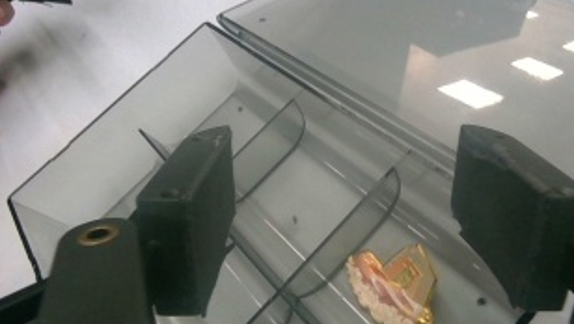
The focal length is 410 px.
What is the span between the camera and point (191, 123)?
224 millimetres

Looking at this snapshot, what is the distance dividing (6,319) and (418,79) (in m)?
0.175

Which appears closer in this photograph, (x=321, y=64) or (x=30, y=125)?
(x=321, y=64)

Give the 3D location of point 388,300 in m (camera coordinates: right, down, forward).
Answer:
(0.035, 0.048, 0.137)

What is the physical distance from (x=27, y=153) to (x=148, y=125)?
125mm

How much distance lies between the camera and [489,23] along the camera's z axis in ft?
0.625

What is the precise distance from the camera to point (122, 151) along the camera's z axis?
205 mm

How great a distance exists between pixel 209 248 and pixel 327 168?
0.106 m

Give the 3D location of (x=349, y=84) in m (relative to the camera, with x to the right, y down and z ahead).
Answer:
(0.032, -0.039, 0.204)

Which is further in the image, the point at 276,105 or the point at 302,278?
the point at 276,105

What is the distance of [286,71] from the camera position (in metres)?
0.162

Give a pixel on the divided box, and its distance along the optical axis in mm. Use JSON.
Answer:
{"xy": [90, 166], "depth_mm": 198}

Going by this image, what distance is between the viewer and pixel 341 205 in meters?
0.170

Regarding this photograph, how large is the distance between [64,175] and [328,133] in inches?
4.84

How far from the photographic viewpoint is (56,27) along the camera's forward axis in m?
0.357

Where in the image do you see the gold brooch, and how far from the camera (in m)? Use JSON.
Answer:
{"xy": [394, 293], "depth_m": 0.136}

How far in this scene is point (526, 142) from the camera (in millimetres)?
155

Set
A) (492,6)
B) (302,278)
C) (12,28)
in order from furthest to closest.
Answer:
1. (12,28)
2. (492,6)
3. (302,278)

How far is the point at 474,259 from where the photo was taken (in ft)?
0.458
